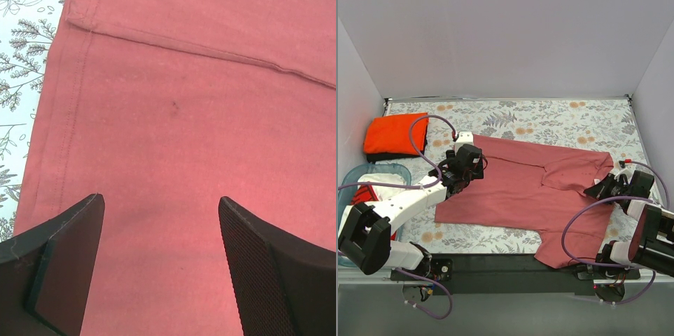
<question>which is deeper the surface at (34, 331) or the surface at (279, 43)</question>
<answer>the surface at (279, 43)</answer>
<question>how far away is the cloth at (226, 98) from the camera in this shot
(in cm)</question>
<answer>25.0 centimeters</answer>
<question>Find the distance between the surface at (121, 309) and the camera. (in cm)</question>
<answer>24.5 centimeters</answer>
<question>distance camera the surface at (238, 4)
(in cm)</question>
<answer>25.3 centimeters</answer>
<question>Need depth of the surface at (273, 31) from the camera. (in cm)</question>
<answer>25.2 centimeters</answer>
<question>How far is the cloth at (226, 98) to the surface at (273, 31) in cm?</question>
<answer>7.2 centimeters</answer>
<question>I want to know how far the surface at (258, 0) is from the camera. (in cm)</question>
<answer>25.4 centimeters</answer>
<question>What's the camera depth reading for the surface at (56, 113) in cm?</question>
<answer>24.6 centimeters</answer>
